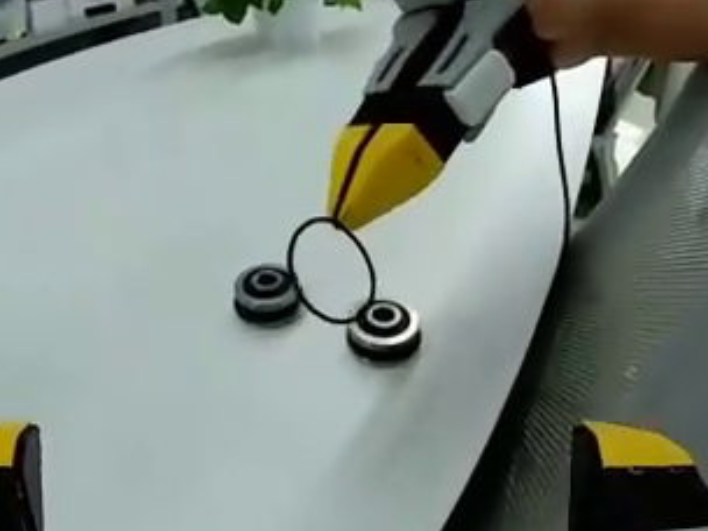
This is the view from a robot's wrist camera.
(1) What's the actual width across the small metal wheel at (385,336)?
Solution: Best guess: 4.0 cm.
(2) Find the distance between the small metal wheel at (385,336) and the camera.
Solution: Around 26.4 cm.
